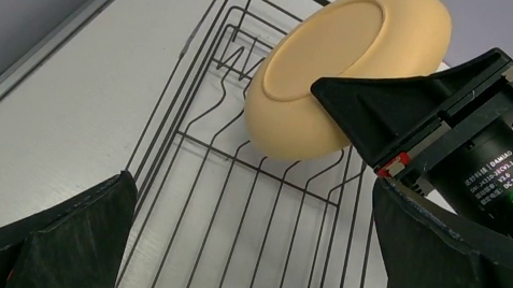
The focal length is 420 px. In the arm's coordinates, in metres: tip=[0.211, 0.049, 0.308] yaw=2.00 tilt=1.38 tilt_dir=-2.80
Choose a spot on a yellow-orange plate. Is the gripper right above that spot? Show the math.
Yellow-orange plate: pixel (346, 61)
Spot straight below the gripper: (131, 285)
Gap right in the picture ≈ 0.104 m
Gap up in the picture ≈ 0.141 m
Picture right, in the arm's axes = (cos(yaw), sin(yaw)) = (cos(2.00), sin(2.00)) = (-0.416, 0.909)
Picture up, in the arm's axes = (-sin(yaw), cos(yaw)) = (-0.909, -0.416)
Move = gap right * picture right + gap up * picture up = 0.104 * (-0.416, 0.909) + 0.141 * (-0.909, -0.416) = (-0.171, 0.036) m
New position = tip + move = (0.211, 0.049) + (-0.171, 0.036) = (0.040, 0.085) m
Length of the move = sqrt((-0.171)^2 + 0.036^2) = 0.175 m
Lined up (within 0.02 m)? 0.175 >= 0.02, so no
